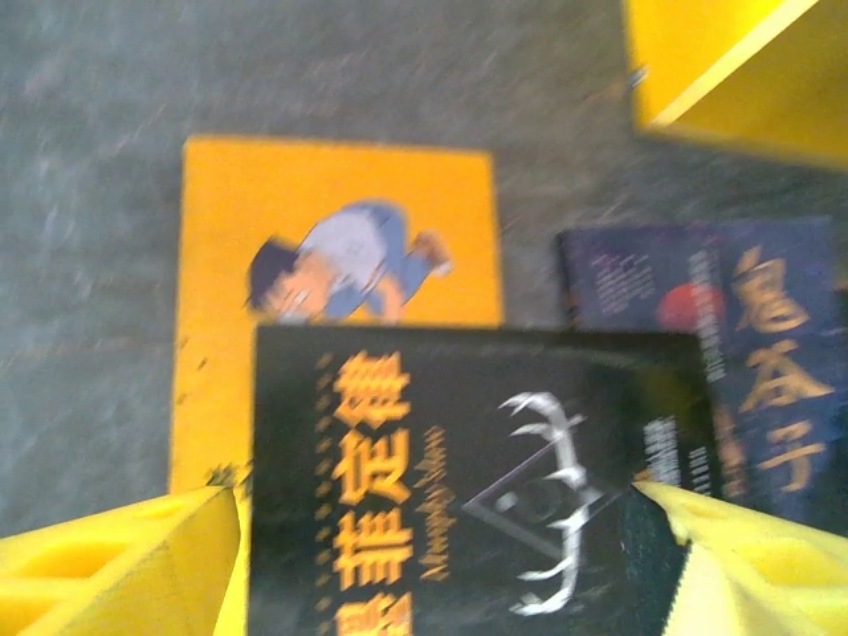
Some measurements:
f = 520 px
[request] Which of the yellow cartoon book at (305, 231) or the black book at (443, 471) would a right-to-left scan of the image pass over second?
[reply] The yellow cartoon book.
[request] If the yellow cartoon book at (305, 231) were moved to the opposite side of the gripper, would it then be to the right of the gripper from the camera's view?
[reply] Yes.
